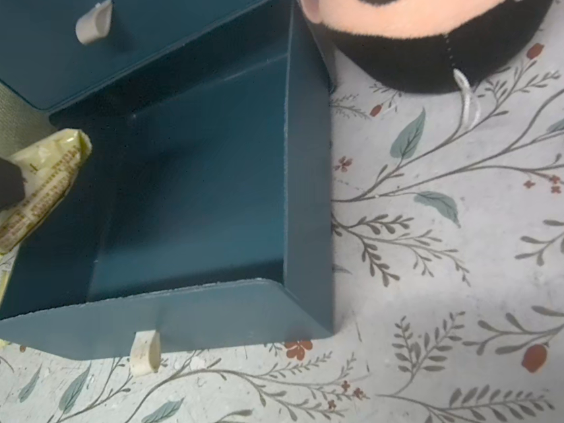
Operator: Tell me how far into the scene pixel (x=120, y=236) sits, measured from the camera. Use m. No need to be exact.
Robot: 0.32 m.
Operator: How far from the camera would you say pixel (x=166, y=210) is (m)? No need to be exact.
Robot: 0.32 m.
Operator: How far is pixel (x=456, y=196) from where the picture was taken (m)? No need to be exact.
Robot: 0.23 m.
Operator: Measure pixel (x=513, y=130) to pixel (x=166, y=210), straight line. Use m. No need to be exact.
Robot: 0.22 m.
